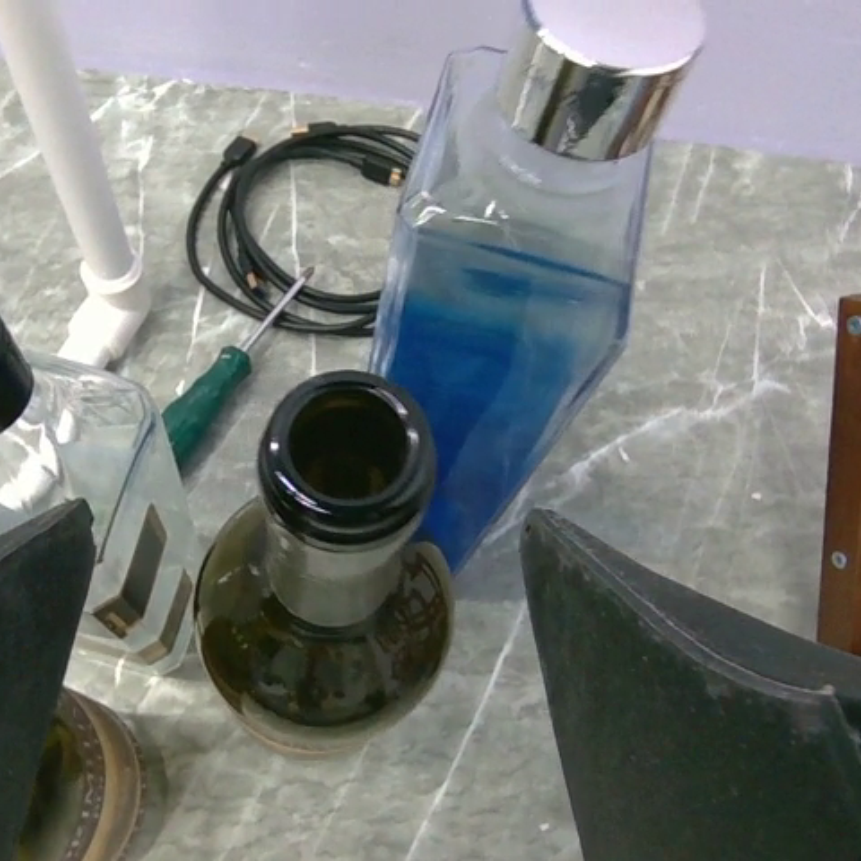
### Tell me the sideways offset of the blue bottle located at (517,232) relative to the end effector.
Close to 1.7 inches right.

### Ignoring left-right and up-down, how far ahead of the fingers along the tool axis is the blue bottle located at (517,232)?
2.1 inches more.

### fingers to the dark green wine bottle located at (321,605) how far
1.1 inches, roughly.

